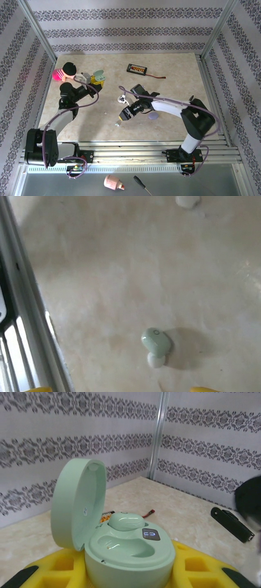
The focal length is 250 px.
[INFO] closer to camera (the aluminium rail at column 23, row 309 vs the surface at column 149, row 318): The surface at column 149, row 318
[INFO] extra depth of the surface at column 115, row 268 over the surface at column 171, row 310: 36mm
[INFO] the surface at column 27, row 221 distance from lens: 311mm
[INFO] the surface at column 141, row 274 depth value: 200mm
